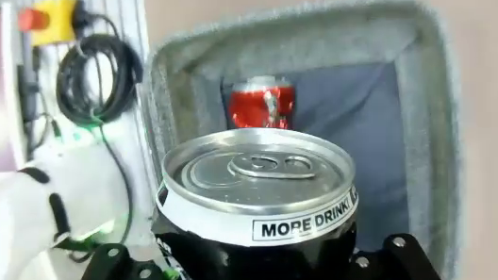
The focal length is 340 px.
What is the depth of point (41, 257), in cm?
54.1
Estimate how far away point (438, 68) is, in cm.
22.2
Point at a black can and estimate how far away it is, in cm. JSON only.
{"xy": [259, 202], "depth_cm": 10.0}
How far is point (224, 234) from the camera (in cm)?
9.6
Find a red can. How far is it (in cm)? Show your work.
Pixel: (261, 104)
Opposite edges: (227, 101), (294, 102)
Apparent size = sqrt((294 - 227)^2 + (102 - 101)^2) = 67 px
Real size: about 5.3 cm
Depth = focal length * real size / apparent size = 340 * 5.3 / 67 = 26.9 cm
